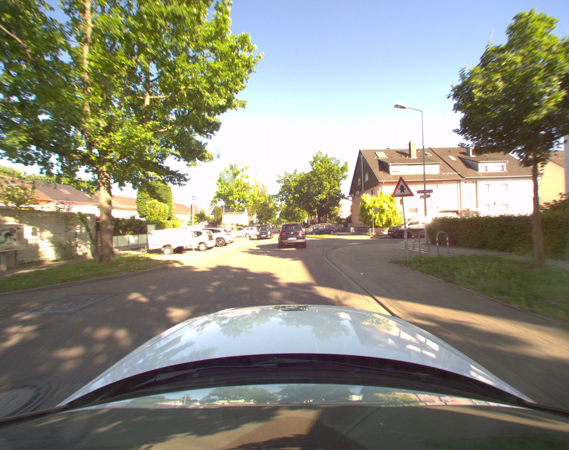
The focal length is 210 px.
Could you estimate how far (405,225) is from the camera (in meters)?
19.3

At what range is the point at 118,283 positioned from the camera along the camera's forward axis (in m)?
6.20

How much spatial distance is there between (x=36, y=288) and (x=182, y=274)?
11.9 ft

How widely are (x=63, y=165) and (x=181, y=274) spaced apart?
798 centimetres

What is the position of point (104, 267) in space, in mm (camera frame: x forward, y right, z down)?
(7957, -6891, 1604)

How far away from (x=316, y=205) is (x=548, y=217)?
3060 centimetres

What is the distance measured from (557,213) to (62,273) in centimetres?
1670

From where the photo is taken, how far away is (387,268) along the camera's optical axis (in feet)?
22.0

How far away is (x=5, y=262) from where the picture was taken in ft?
28.6

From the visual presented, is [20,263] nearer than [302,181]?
Yes

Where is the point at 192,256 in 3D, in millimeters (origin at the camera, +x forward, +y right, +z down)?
(11052, -4968, 1702)

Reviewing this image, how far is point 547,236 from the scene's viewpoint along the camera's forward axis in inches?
287

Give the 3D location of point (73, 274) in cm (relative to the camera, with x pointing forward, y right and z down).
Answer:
(699, -706, 166)

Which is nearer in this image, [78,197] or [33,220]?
[33,220]

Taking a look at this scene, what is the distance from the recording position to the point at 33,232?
976 centimetres

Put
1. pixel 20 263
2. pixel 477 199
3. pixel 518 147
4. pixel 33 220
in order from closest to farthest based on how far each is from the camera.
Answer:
1. pixel 518 147
2. pixel 20 263
3. pixel 33 220
4. pixel 477 199

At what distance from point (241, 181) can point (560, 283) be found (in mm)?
28508

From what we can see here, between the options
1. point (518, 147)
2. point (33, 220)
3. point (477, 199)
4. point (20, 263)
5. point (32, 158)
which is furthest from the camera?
point (477, 199)

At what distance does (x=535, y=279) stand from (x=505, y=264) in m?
1.73

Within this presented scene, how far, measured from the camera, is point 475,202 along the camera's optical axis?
2850cm

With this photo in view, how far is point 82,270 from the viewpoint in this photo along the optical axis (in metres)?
7.56

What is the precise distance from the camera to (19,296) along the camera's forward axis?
5.21 meters
